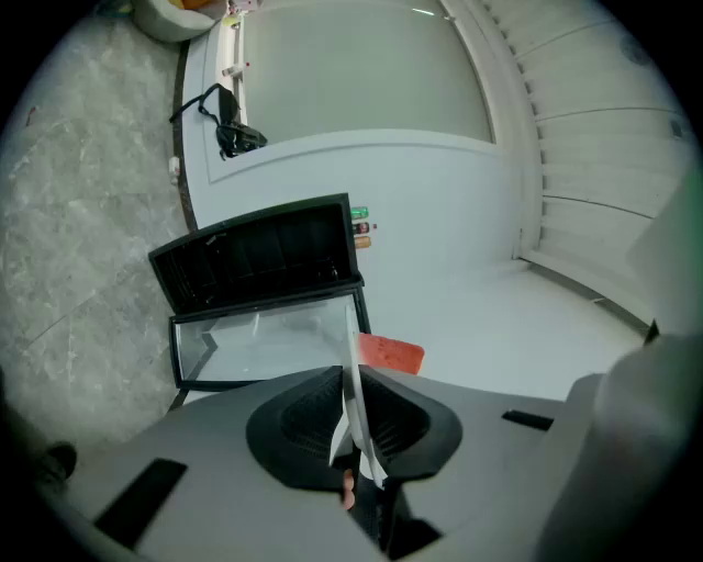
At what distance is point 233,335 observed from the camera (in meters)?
0.898

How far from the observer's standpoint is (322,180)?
0.867 meters

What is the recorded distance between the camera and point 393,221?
95.8 cm

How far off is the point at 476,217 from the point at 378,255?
0.802 m

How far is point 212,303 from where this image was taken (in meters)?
0.685

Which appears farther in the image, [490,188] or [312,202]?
[490,188]

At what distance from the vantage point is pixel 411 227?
0.980 metres

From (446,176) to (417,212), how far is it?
0.338m

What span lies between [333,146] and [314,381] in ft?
3.670

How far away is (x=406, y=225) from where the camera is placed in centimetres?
97.3

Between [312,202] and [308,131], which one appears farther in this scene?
[308,131]

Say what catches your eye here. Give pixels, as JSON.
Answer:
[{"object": "wedge", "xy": [390, 355]}, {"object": "plate", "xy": [355, 378]}]

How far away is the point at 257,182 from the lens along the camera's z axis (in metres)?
0.834

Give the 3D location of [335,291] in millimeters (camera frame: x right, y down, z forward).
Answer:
(-67, 37, 671)

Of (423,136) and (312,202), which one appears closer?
(312,202)

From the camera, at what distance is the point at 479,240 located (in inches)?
41.95

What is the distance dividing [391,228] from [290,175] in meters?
0.687

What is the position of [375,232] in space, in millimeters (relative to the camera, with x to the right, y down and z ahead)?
(138, -304, 968)
